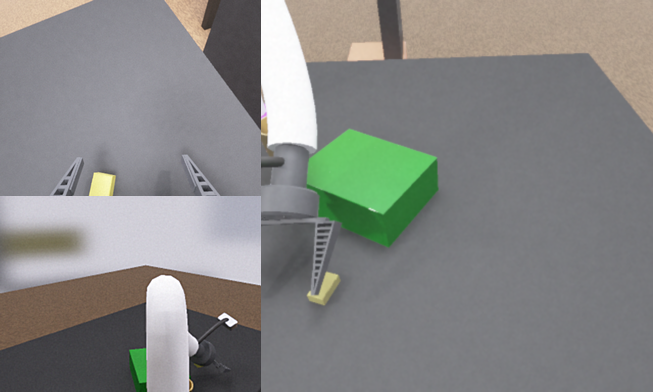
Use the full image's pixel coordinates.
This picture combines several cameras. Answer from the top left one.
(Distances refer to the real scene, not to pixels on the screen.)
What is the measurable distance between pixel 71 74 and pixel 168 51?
0.618 feet

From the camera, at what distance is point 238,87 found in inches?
20.92

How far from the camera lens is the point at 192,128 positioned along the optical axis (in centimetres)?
17.2

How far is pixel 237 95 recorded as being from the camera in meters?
0.551

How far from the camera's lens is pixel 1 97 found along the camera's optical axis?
0.277 m

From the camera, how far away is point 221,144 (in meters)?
0.157

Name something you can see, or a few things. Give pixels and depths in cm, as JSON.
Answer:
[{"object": "block", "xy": [102, 185], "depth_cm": 15.2}]

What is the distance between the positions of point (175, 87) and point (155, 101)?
3.8cm

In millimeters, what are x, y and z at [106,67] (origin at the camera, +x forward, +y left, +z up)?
(250, 45, 56)

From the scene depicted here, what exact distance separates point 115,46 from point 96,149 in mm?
196

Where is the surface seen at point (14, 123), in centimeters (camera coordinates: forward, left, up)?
(23.9, 20.9, -4.5)

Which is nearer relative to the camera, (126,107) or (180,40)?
(126,107)

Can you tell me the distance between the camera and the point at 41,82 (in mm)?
271

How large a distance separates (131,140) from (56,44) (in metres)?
0.293

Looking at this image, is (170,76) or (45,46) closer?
(170,76)

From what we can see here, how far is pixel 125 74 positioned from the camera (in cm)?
23.4

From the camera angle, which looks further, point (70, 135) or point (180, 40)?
point (180, 40)

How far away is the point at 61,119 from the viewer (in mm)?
222
